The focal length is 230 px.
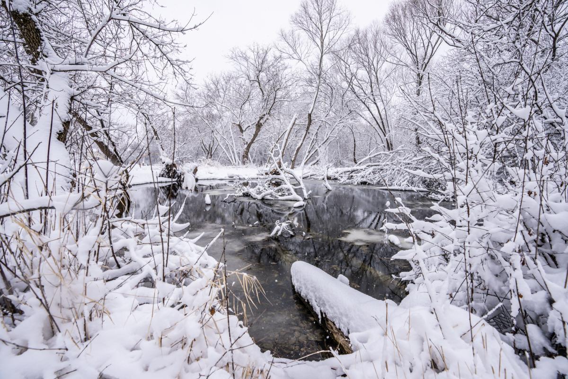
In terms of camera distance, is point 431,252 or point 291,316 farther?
point 291,316

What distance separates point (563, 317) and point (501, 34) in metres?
5.70

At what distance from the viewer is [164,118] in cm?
734

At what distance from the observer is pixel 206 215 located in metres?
8.85

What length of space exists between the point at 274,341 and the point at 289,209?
7191 millimetres

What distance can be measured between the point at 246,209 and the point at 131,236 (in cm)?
799

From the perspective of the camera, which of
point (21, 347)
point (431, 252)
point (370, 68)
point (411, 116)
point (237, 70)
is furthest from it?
point (237, 70)

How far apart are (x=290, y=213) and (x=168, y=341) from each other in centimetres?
790

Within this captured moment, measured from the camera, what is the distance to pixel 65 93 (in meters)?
3.28

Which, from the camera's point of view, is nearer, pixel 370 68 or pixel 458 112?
pixel 458 112

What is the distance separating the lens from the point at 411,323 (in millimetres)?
1370

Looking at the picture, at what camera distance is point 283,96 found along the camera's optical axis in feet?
80.3

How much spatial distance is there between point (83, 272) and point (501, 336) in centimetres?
264

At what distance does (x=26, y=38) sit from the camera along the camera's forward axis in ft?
11.1

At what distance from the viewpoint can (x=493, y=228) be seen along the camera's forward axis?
1.75 m

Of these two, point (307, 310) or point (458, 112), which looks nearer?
point (307, 310)

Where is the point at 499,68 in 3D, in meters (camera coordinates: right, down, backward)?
(4.96, -2.78, -5.25)

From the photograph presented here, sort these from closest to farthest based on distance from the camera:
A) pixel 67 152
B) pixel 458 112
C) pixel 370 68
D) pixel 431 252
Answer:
pixel 431 252 → pixel 67 152 → pixel 458 112 → pixel 370 68

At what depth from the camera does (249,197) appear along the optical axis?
41.4 feet

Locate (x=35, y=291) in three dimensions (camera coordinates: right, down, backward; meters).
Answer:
(-1.38, 0.57, -1.27)

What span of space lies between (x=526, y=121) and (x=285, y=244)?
5103mm

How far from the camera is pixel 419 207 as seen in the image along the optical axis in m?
9.38

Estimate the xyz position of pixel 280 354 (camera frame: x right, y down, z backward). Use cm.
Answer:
(-4, 191, -264)
